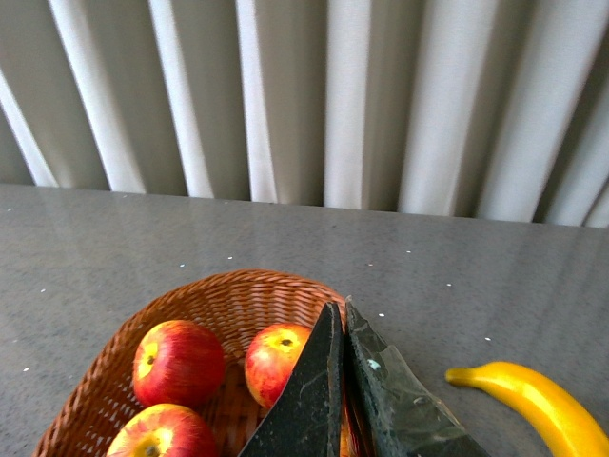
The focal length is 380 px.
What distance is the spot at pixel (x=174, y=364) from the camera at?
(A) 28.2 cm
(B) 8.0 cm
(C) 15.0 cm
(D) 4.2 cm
(A)

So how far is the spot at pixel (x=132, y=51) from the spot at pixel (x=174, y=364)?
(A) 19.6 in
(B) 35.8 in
(A)

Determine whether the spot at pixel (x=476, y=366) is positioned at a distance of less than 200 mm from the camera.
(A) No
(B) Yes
(A)

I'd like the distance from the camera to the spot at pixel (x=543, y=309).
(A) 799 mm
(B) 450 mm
(B)

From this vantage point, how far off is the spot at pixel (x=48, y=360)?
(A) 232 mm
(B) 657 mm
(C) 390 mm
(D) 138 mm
(C)

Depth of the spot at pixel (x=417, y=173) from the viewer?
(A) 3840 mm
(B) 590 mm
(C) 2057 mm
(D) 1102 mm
(B)

